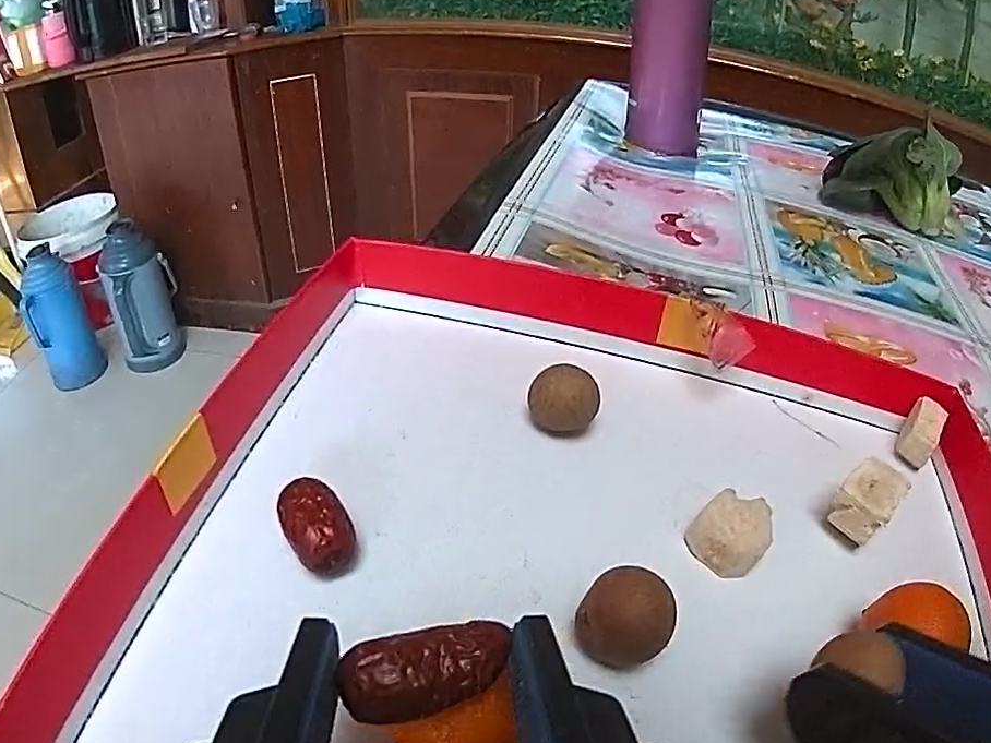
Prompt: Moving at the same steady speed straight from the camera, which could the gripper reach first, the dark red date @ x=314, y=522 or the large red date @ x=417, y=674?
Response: the large red date

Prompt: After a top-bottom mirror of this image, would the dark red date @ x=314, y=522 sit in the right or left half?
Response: left

